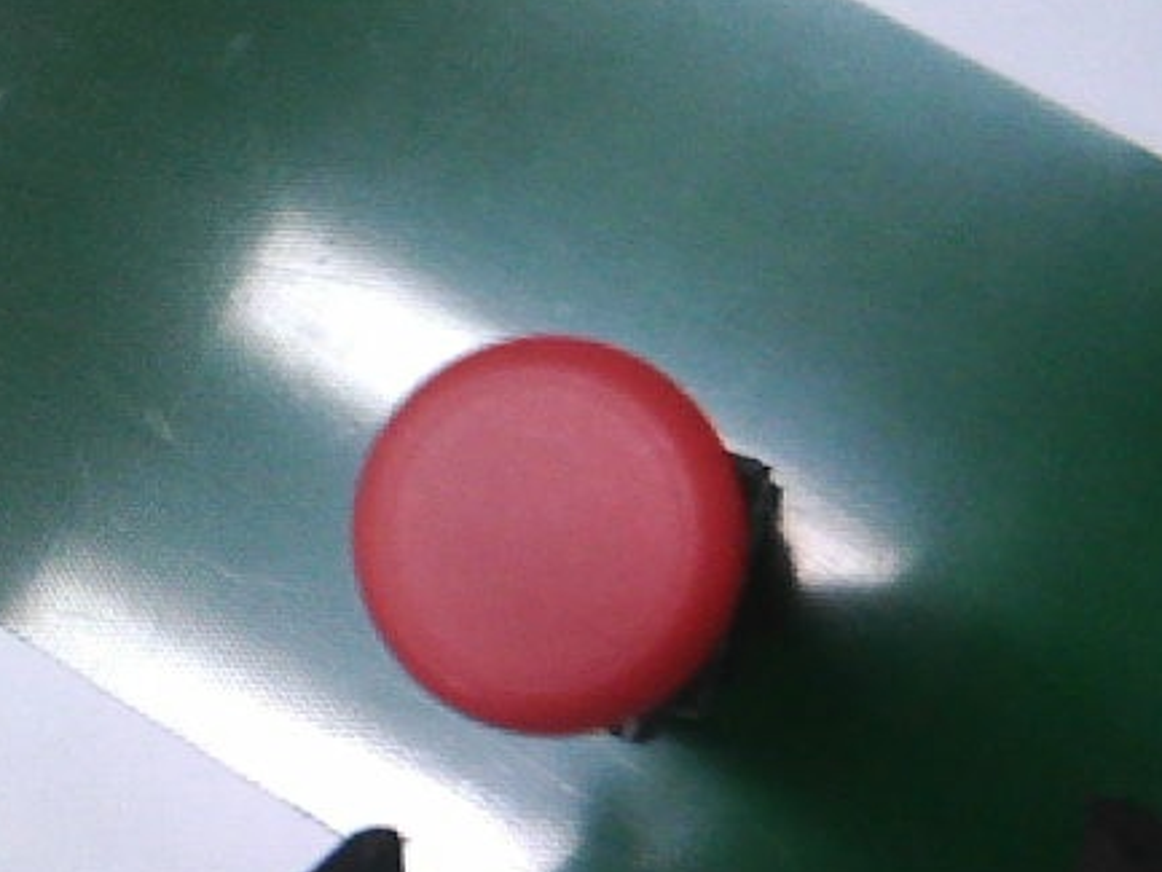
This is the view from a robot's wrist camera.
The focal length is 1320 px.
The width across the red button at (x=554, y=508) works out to 33 mm.
